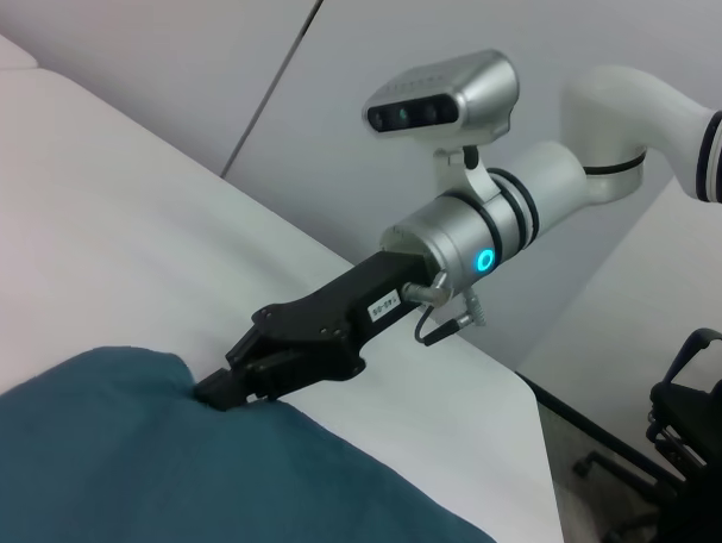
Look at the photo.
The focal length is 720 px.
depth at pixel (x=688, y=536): 1921 millimetres
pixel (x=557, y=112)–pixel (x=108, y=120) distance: 429 millimetres
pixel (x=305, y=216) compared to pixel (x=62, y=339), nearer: pixel (x=62, y=339)
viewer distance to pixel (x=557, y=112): 694 millimetres
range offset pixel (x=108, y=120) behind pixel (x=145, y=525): 403 millimetres
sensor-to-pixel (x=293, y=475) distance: 356 millimetres
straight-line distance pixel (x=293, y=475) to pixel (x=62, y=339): 142 millimetres
